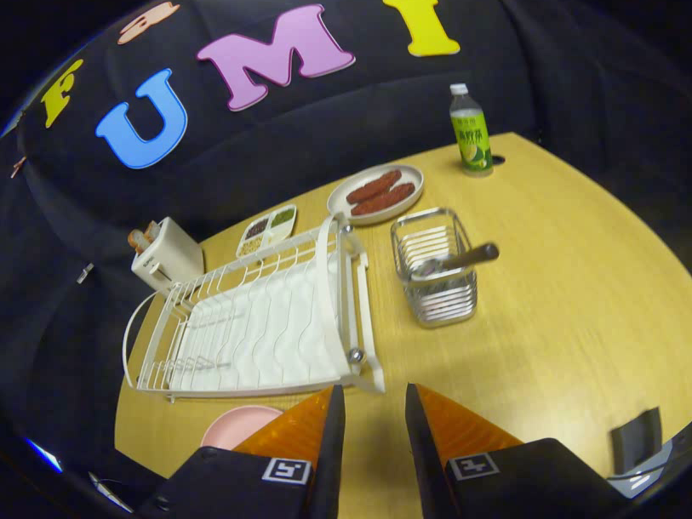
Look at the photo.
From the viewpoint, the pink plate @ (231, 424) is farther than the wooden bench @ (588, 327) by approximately 6.7 cm.
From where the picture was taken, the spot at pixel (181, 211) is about 77.8 cm away.
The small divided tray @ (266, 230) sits 62.0 cm from the camera.
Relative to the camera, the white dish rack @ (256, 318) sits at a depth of 40.4 cm.
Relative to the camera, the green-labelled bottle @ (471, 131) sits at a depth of 39.7 cm.
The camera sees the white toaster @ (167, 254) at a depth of 52.1 cm.
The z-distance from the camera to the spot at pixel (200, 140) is 63.5 cm.
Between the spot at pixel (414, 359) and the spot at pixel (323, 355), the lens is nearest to the spot at pixel (414, 359).
